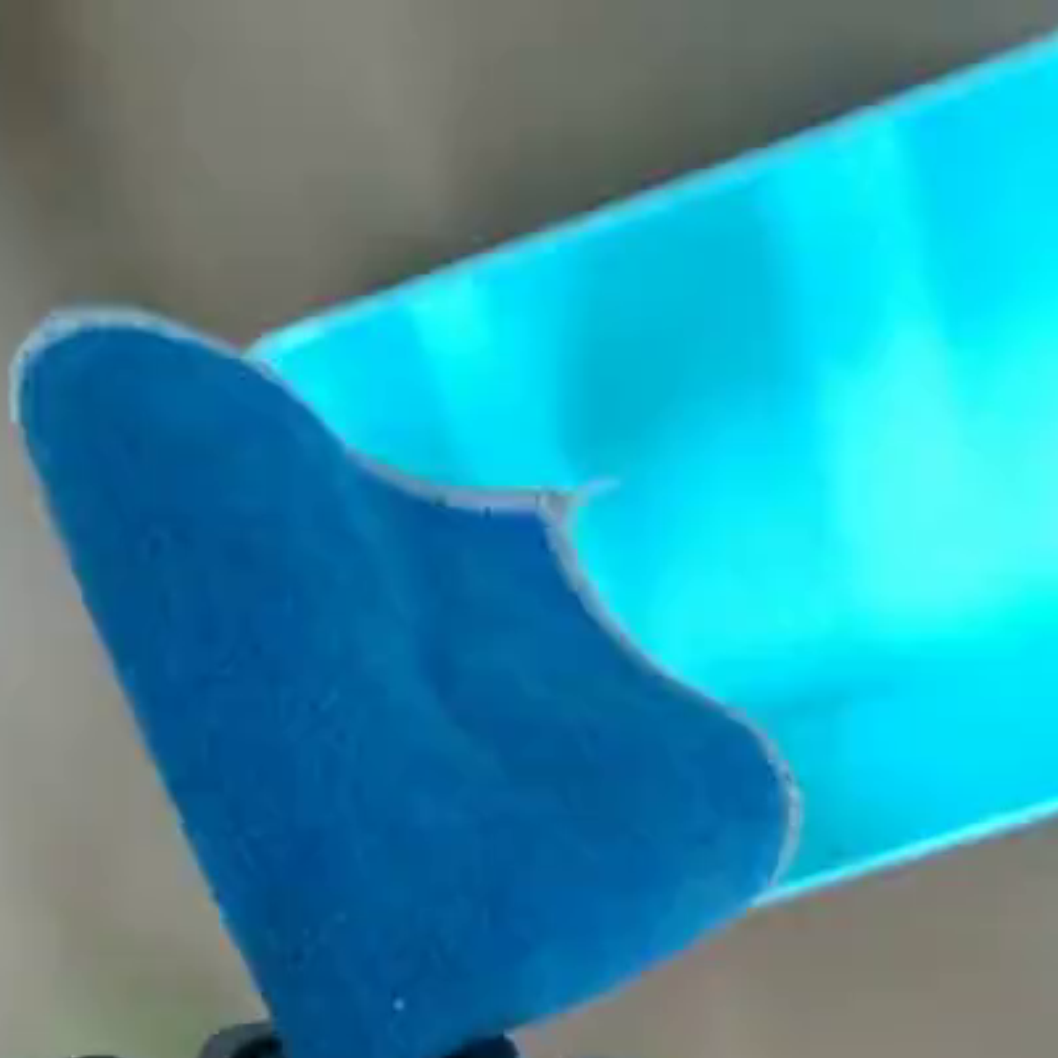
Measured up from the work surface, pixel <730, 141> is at 0.0 centimeters.
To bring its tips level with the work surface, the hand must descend 27.8 centimeters.
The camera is 40.5 centimeters above the work surface.
